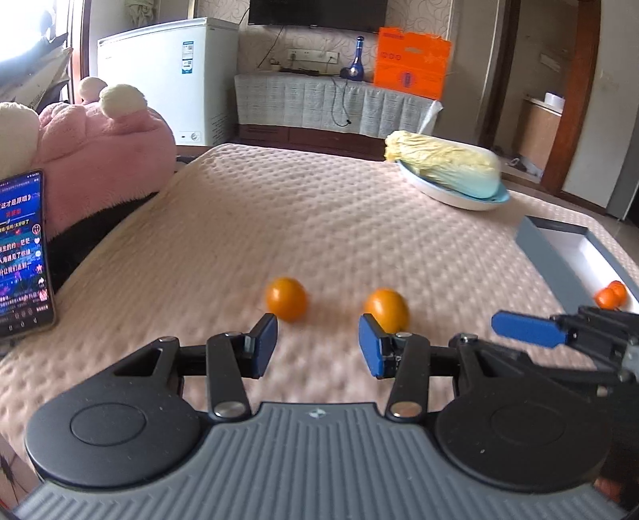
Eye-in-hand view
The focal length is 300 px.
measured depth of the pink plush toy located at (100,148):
24.7 centimetres
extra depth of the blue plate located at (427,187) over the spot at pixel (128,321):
21.3 centimetres
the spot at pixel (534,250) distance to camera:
31.9 centimetres
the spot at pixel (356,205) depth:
38.7 centimetres
